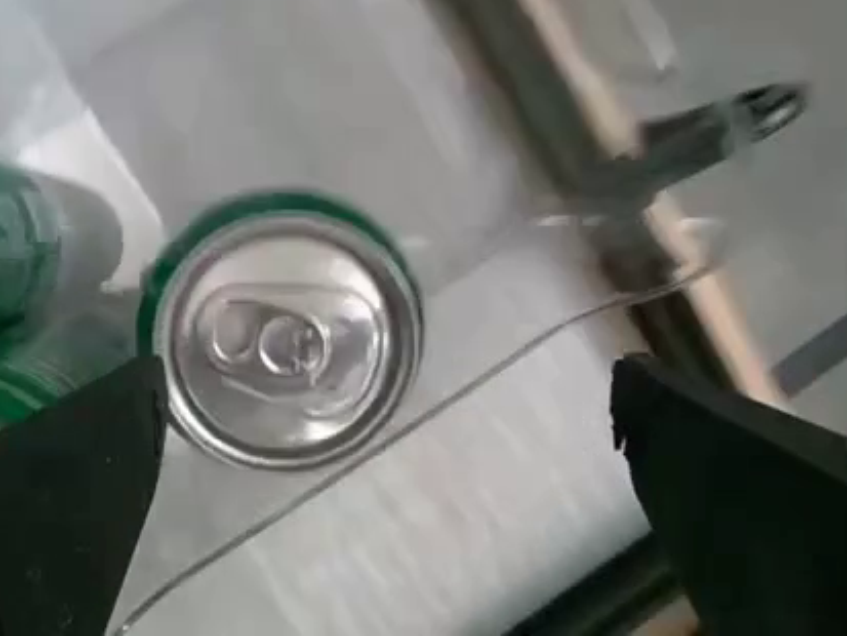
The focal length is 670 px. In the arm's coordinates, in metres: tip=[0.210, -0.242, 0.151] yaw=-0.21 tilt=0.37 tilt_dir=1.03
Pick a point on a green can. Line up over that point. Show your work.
Green can: at (281, 337)
Going straight down, the gripper lands at: (364, 353)
Offset right in the image ≈ -0.017 m
Offset up in the image ≈ 0.004 m
Image right, in the arm's axes = (cos(yaw), sin(yaw)) = (cos(-0.21), sin(-0.21)) = (0.978, -0.208)
Image up, in the arm's axes = (-sin(yaw), cos(yaw)) = (0.208, 0.978)
Move = offset right * image right + offset up * image up = -0.017 * (0.978, -0.208) + 0.004 * (0.208, 0.978) = (-0.016, 0.007) m
Goal = tip + move = (0.210, -0.242) + (-0.016, 0.007) = (0.194, -0.235) m
Distance to move = sqrt((-0.016)^2 + 0.007^2) = 0.017 m
Lined up before the move (within 0.02 m)? 0.017 < 0.02, so yes
